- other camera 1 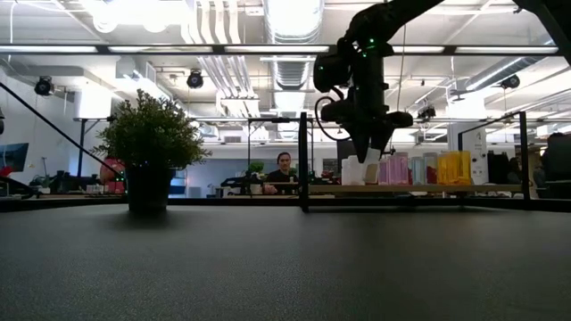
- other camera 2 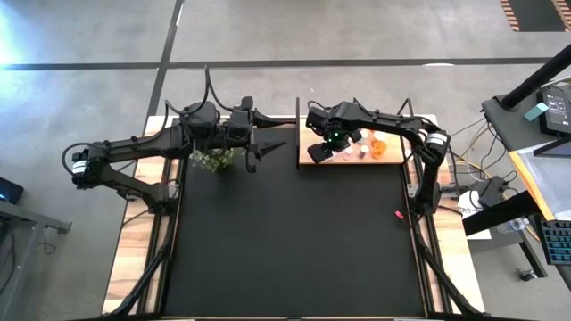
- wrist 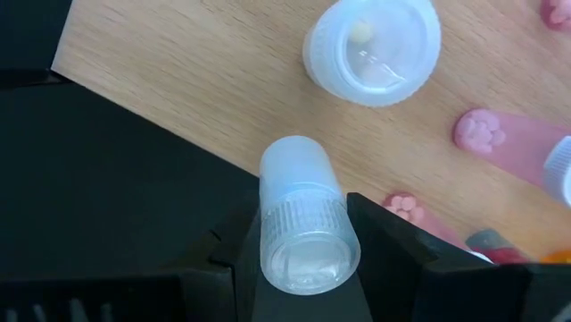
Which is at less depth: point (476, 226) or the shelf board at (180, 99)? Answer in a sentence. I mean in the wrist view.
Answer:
The shelf board at (180, 99) sits closer.
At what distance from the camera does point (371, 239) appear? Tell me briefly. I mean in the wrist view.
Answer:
Approximately 8.1 centimetres.
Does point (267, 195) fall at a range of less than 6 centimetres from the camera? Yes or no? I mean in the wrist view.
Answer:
No
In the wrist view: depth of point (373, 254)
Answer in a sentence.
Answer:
It's roughly 8.0 centimetres from the lens.
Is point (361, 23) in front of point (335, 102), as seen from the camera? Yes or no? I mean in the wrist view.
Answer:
Yes
